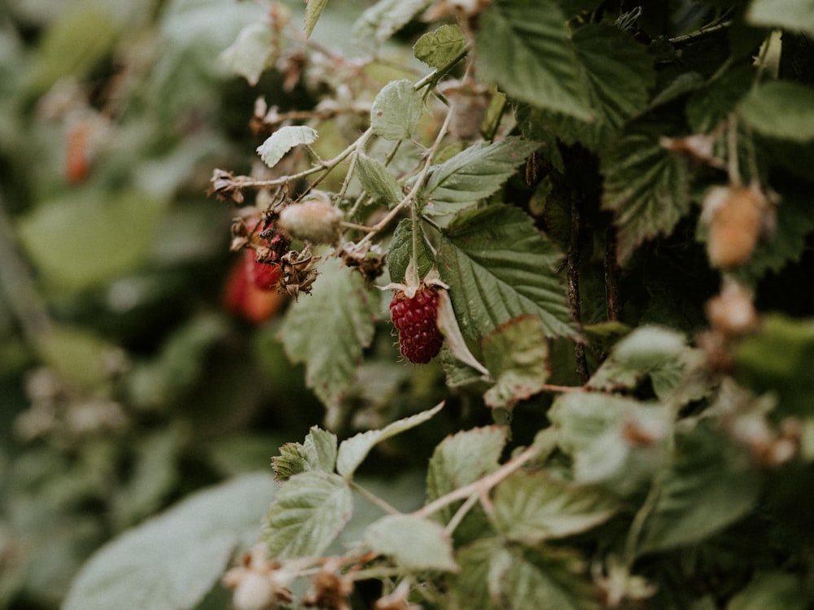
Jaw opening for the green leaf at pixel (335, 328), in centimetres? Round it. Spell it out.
three centimetres
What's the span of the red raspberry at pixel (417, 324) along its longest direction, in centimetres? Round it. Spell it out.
two centimetres
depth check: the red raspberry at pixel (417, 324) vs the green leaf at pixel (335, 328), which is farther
the green leaf
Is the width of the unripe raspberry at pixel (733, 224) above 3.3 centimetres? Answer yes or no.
no
